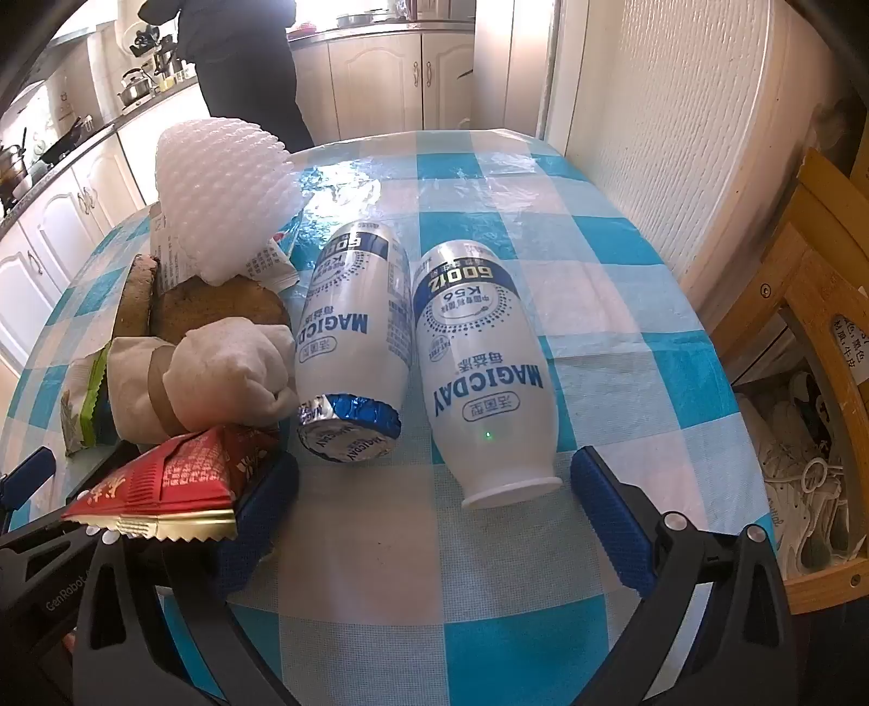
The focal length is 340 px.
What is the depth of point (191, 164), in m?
0.093
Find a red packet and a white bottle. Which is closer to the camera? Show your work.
Red packet: at (179, 491), depth ≈ 5.8 cm
White bottle: at (354, 346), depth ≈ 9.1 cm
Comparison: 5.8 < 9.1
Closer to the camera: red packet
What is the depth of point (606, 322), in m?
0.149
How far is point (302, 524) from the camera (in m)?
0.095
